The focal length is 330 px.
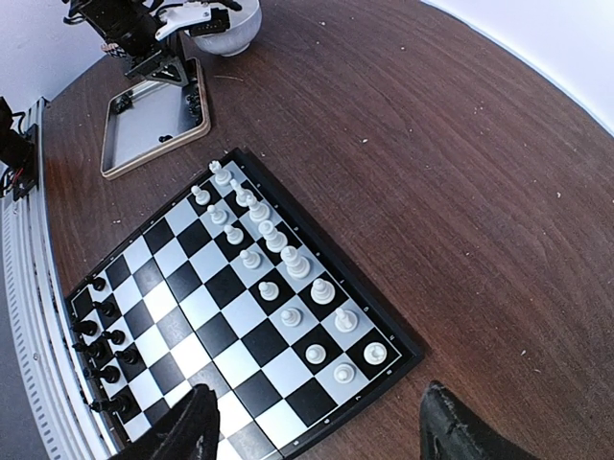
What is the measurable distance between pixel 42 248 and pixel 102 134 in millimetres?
201

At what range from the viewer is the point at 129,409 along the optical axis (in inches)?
9.73

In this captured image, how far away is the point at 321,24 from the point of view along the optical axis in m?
0.443

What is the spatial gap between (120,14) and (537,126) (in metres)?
0.508

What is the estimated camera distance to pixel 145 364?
264 millimetres

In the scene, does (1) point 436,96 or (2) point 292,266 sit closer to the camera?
(2) point 292,266

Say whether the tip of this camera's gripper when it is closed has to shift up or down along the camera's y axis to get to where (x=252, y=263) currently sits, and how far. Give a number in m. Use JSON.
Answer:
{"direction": "up", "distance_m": 0.024}

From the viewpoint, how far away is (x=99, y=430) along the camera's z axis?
10.25 inches

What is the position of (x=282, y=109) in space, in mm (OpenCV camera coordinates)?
(-36, -144, 379)

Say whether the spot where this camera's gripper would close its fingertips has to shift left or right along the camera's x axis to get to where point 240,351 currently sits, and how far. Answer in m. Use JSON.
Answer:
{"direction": "left", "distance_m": 0.062}

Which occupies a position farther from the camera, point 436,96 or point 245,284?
point 436,96

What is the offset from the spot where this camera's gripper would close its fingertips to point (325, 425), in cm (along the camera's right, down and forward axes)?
(0.9, 10.2, 13.4)

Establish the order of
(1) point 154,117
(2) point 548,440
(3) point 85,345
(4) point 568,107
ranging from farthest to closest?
(1) point 154,117
(4) point 568,107
(3) point 85,345
(2) point 548,440

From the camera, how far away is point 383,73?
1.246ft

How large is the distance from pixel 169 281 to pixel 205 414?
237 mm

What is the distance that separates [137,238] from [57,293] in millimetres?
163

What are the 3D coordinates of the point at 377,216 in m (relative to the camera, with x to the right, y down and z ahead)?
(0.062, -0.011, 0.305)

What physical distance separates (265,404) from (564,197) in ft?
1.183

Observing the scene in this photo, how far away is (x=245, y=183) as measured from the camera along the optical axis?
324 mm

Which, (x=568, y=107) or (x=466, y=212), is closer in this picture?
(x=466, y=212)

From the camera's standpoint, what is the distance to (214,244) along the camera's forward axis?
302 mm

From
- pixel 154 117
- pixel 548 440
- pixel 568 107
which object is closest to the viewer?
pixel 548 440

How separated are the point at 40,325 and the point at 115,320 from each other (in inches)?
6.51

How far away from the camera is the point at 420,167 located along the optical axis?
1.045 ft

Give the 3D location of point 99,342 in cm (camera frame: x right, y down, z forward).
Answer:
(-22.1, 12.0, 27.5)

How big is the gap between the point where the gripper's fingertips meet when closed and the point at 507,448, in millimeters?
58

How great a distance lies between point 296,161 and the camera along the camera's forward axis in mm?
344
